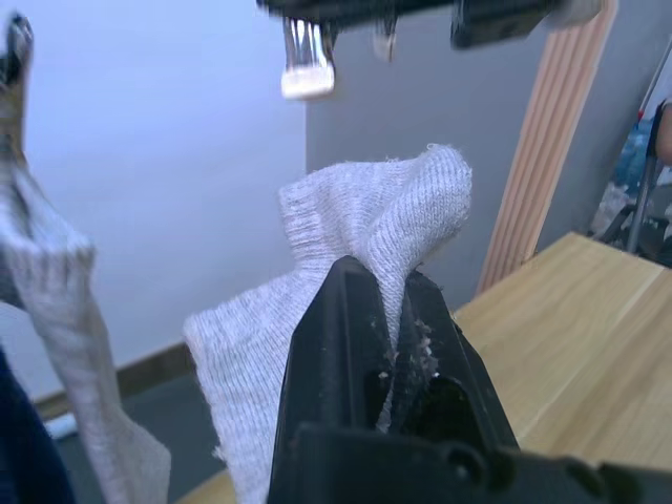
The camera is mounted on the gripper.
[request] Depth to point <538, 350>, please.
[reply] About 14.7 inches
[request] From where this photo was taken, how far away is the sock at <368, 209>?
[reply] About 4.1 inches
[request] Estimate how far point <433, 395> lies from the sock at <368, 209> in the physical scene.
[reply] About 2.0 inches
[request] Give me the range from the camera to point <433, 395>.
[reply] About 2.5 inches
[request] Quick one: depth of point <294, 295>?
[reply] About 4.6 inches
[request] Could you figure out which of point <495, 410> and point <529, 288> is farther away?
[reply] Point <529, 288>
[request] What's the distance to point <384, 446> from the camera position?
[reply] About 2.0 inches
